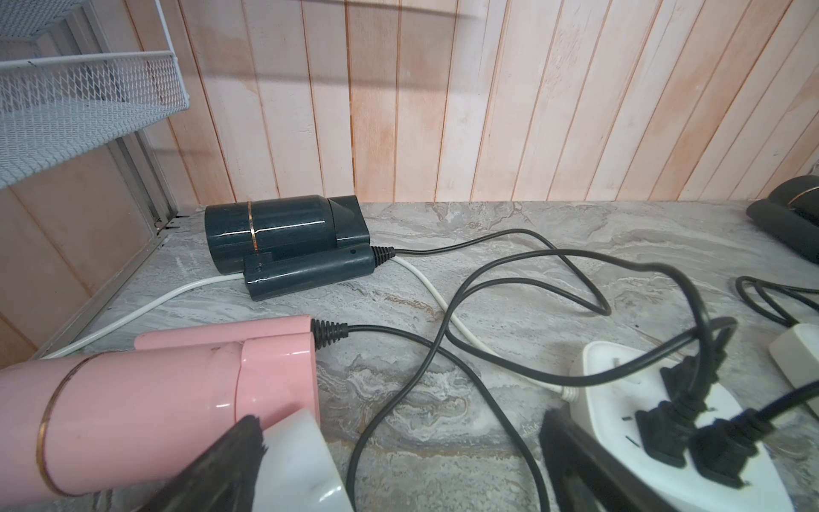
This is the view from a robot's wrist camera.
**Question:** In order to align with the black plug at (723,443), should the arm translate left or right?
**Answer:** Right.

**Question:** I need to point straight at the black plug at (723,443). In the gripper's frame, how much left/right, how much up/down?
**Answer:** 16.6 cm right / 5.7 cm down.

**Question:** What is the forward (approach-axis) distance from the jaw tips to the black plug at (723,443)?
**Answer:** 3.0 cm.

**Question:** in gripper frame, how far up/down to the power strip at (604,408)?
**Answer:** 7.1 cm down.

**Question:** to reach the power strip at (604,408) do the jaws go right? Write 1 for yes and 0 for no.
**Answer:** 1

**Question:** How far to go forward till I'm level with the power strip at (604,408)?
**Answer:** 6.0 cm.

